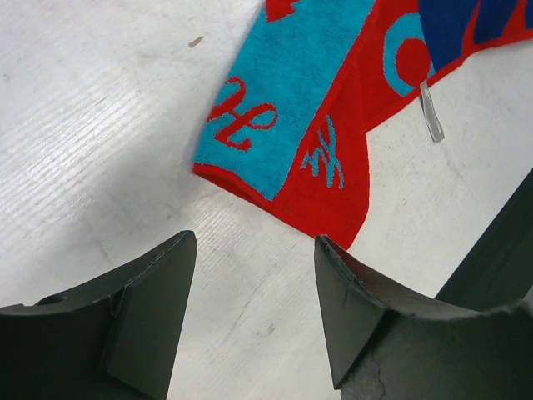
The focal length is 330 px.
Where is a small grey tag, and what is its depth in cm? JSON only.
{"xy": [435, 129], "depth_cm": 32.3}
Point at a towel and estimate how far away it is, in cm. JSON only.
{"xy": [322, 71], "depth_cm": 25.2}
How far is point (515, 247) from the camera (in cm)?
41.1
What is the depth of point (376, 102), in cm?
28.8
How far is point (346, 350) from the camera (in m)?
0.091
